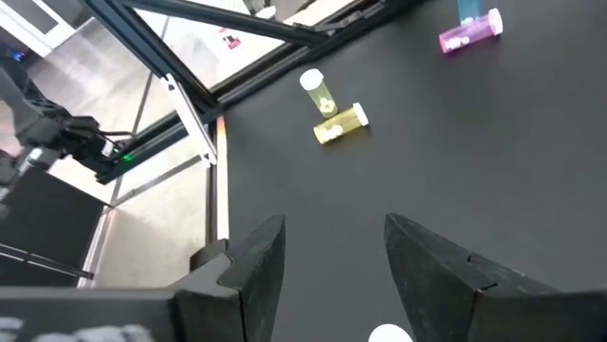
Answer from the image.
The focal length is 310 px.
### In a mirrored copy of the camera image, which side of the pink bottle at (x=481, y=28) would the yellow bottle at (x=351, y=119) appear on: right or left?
right

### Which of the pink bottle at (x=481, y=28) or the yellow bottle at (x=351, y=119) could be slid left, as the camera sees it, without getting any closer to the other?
the yellow bottle

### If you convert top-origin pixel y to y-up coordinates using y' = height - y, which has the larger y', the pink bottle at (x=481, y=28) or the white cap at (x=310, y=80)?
the pink bottle

